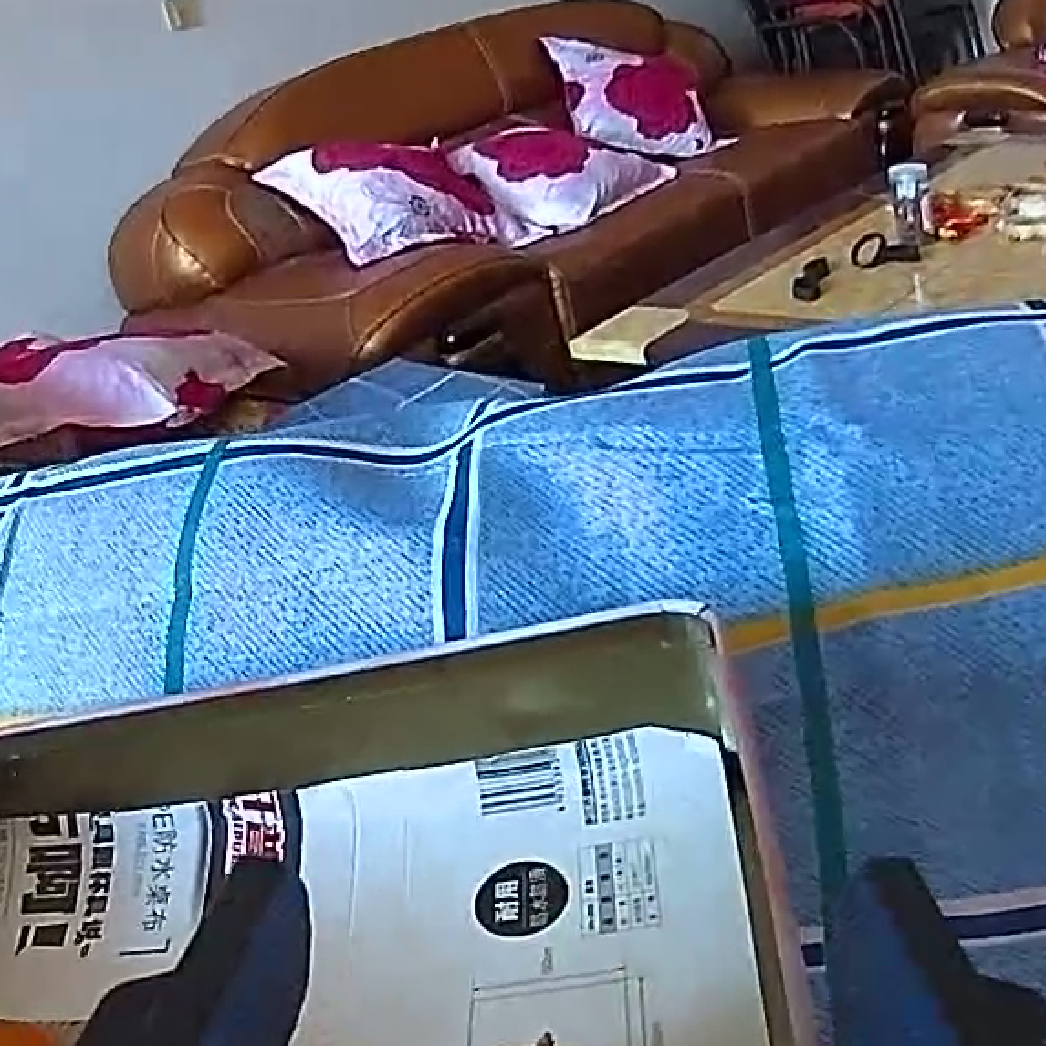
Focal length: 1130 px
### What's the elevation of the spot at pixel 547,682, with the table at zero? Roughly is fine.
~3 centimetres

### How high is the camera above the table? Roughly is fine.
~17 centimetres

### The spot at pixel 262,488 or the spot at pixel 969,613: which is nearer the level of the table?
The spot at pixel 969,613

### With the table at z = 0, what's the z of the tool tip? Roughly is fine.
~7 centimetres

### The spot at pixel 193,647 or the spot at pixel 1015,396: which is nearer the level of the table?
The spot at pixel 193,647

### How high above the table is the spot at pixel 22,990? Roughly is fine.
~0 centimetres

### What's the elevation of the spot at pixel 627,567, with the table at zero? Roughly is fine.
~3 centimetres

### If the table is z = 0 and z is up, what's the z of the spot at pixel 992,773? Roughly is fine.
~0 centimetres

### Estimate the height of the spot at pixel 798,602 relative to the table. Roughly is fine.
~2 centimetres

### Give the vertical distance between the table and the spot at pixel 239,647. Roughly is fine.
~2 centimetres

